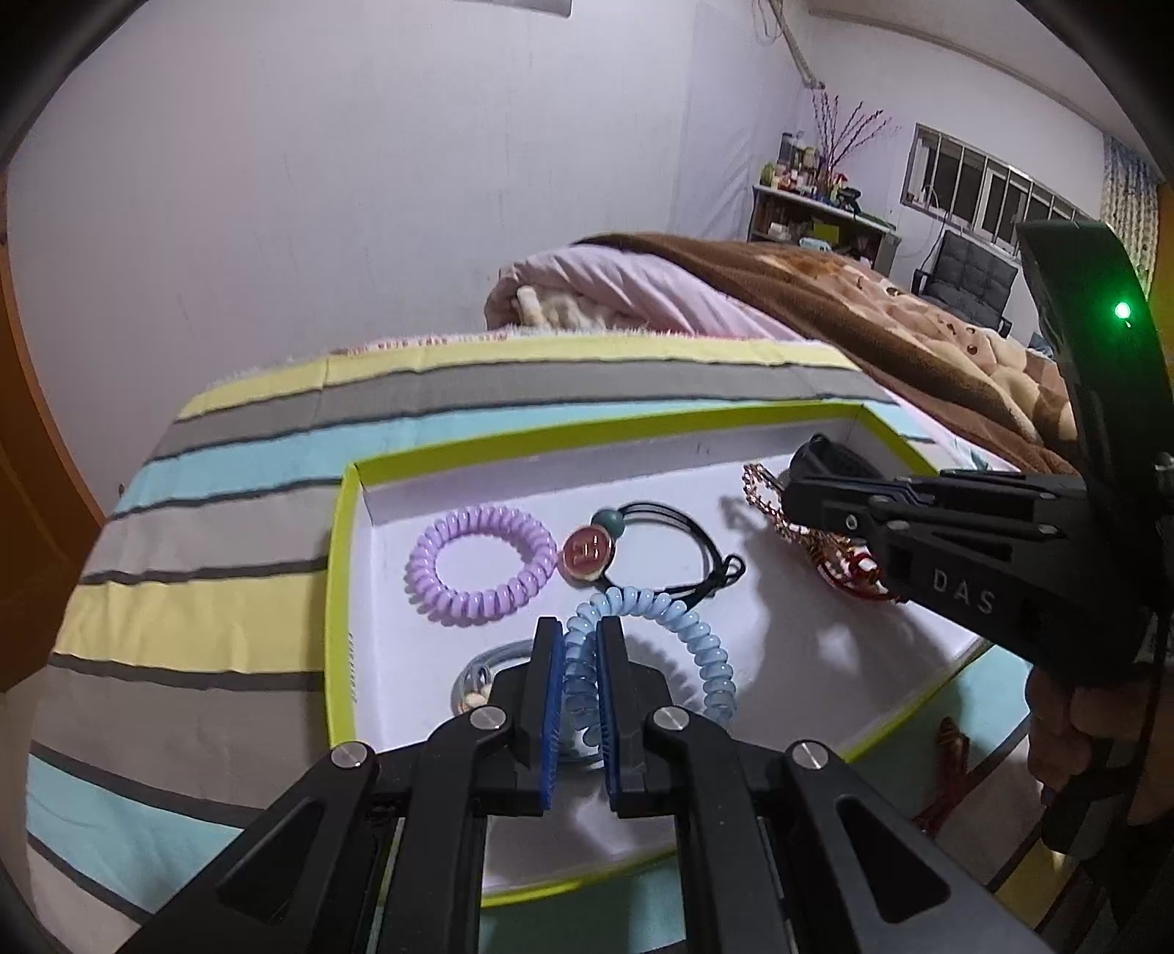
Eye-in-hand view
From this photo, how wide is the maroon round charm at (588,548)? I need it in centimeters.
about 1.8 centimeters

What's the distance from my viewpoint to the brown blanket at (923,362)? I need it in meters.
about 0.492 meters

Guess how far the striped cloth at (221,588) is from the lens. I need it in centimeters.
about 14.4 centimeters

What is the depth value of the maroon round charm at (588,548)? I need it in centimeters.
about 16.7 centimeters

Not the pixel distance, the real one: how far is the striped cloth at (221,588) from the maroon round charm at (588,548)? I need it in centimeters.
about 15.8 centimeters

